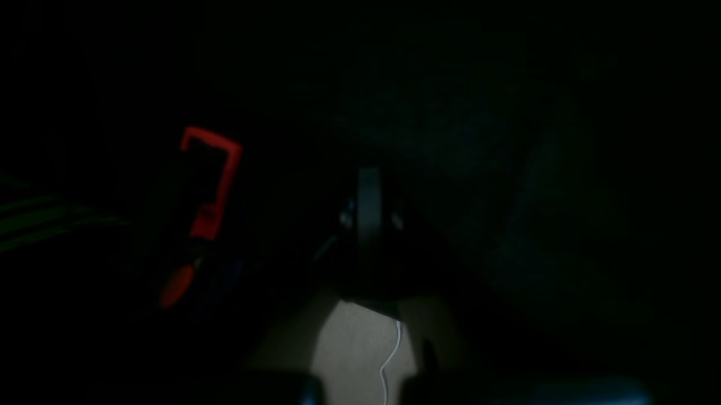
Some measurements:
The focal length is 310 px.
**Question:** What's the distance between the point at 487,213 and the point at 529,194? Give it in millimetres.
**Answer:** 20 mm

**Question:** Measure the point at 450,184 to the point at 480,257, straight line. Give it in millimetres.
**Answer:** 38 mm

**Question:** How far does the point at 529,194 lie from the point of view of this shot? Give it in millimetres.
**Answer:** 138 mm

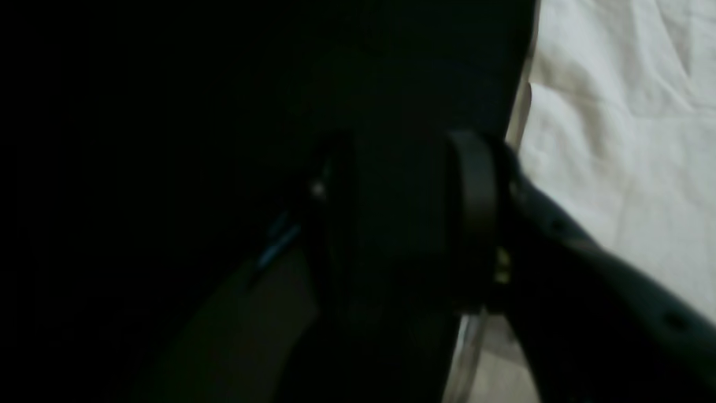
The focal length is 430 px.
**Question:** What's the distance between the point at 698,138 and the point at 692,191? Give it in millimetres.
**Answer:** 27 mm

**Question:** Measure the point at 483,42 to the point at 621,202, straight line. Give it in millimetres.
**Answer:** 107 mm

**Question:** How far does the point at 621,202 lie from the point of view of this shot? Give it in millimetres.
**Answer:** 197 mm

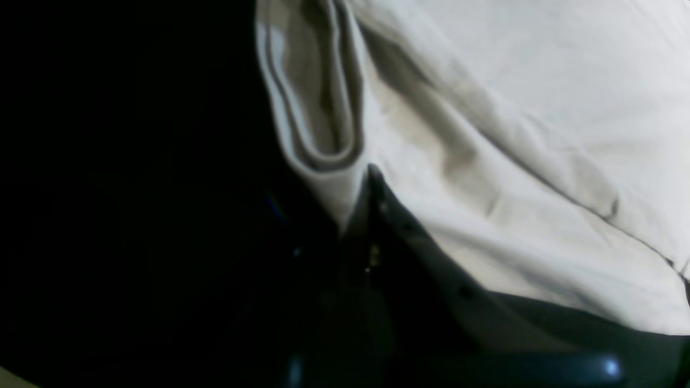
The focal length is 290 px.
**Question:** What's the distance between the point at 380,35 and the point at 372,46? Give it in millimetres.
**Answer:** 5 mm

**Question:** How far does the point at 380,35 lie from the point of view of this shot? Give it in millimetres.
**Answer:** 129 mm

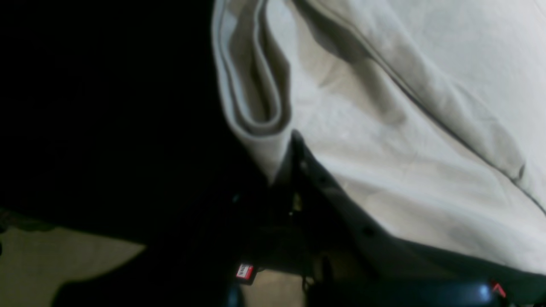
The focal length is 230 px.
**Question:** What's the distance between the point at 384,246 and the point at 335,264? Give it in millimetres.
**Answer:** 18 mm

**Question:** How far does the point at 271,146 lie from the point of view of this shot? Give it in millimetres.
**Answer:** 104 mm

